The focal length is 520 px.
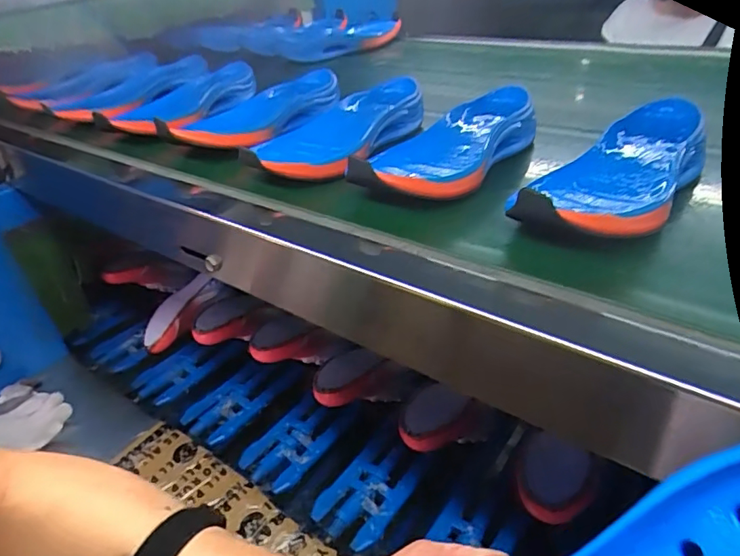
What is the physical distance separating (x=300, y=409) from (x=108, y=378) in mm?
362

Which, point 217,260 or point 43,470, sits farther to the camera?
point 217,260

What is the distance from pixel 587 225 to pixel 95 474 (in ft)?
1.144

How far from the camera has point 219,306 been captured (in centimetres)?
90.2

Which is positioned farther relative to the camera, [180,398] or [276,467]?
[180,398]

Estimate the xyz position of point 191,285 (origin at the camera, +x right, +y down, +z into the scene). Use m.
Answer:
(-0.342, 0.015, 1.005)

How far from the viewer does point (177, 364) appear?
902mm

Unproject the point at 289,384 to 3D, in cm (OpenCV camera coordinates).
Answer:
(-13.1, 17.2, 85.1)

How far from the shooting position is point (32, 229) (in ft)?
2.758

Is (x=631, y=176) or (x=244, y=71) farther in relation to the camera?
(x=244, y=71)

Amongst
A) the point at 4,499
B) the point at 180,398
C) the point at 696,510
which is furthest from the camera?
the point at 180,398

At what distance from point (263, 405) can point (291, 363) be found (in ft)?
0.261

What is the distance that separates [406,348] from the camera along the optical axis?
396 millimetres

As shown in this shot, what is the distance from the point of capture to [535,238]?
15.13 inches

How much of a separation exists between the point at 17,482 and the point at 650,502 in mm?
323

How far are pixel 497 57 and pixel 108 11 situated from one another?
2.054 feet

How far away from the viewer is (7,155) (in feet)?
2.571

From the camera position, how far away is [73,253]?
915 millimetres

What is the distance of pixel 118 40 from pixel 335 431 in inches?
29.48

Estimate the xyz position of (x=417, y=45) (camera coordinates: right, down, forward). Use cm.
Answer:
(8.6, -41.9, 94.3)

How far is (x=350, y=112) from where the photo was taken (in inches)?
23.33

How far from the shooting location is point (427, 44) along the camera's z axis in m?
0.930

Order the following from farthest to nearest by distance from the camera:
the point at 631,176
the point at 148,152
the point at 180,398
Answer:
the point at 180,398, the point at 148,152, the point at 631,176
